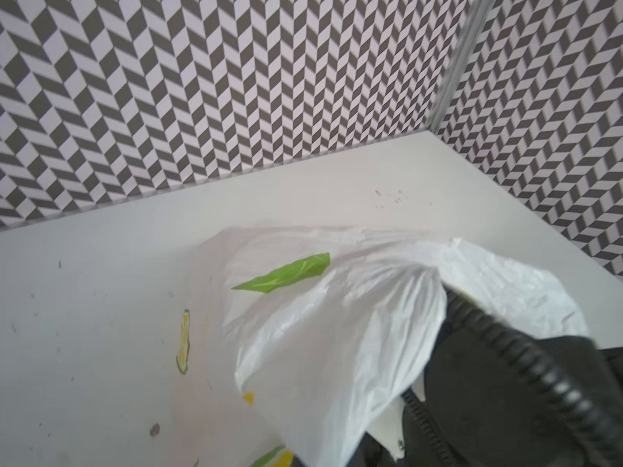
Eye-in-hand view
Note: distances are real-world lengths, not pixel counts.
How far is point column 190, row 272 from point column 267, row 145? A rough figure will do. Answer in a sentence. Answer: I get 13 in.
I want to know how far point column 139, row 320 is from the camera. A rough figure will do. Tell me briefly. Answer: Depth: 13 in.
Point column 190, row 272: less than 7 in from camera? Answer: no
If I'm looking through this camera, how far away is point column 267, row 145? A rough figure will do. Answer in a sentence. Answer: I'd say 24 in.
